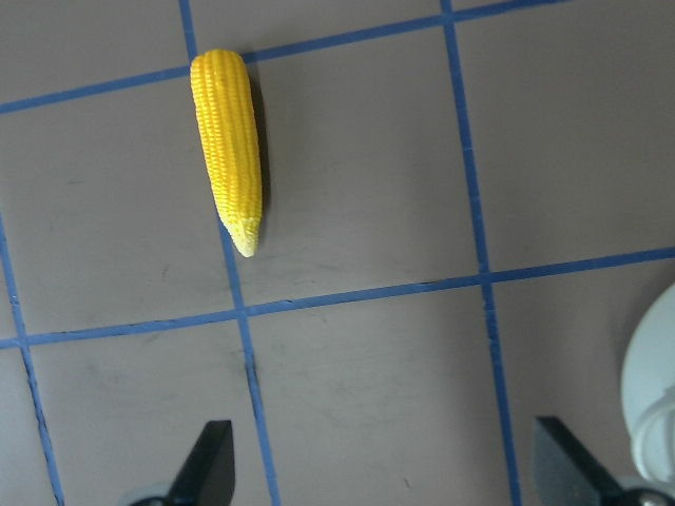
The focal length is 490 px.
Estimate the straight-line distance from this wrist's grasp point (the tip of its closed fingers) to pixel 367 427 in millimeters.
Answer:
345

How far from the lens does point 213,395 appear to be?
0.499 m

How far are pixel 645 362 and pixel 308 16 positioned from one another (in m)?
0.422

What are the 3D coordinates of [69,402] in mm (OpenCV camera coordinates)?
(-290, 159, 516)

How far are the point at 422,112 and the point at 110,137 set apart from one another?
1.000 ft

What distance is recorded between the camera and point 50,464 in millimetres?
526

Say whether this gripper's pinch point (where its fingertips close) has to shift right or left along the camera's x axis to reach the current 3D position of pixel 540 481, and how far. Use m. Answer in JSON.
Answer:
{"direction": "right", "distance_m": 0.045}

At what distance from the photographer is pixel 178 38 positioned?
46.3cm

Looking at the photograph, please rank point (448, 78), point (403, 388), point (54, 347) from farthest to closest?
point (54, 347), point (403, 388), point (448, 78)

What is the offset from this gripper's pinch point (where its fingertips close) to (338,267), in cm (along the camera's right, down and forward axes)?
(-1.6, -4.4, 31.1)

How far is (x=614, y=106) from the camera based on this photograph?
1.412 feet

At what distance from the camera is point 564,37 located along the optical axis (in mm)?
428

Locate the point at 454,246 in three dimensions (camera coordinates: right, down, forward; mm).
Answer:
(105, -6, 458)

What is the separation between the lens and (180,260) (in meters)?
0.488

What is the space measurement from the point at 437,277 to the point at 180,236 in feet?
0.835

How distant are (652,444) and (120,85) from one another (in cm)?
56.8

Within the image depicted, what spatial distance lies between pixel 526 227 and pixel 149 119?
0.374 meters

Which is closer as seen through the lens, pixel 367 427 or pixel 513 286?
pixel 513 286

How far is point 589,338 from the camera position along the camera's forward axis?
45.2 cm

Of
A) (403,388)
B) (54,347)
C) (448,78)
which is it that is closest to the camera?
(448,78)

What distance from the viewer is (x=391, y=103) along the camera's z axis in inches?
17.71

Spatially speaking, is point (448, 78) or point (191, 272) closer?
point (448, 78)

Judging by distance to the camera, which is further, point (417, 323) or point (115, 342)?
point (115, 342)

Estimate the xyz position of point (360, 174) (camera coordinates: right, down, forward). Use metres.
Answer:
(0.017, -0.073, 0.460)

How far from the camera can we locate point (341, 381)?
0.483m

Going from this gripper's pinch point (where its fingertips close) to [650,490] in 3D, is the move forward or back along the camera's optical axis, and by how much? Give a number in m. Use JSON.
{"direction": "back", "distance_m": 0.058}

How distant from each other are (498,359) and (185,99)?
39.0 cm
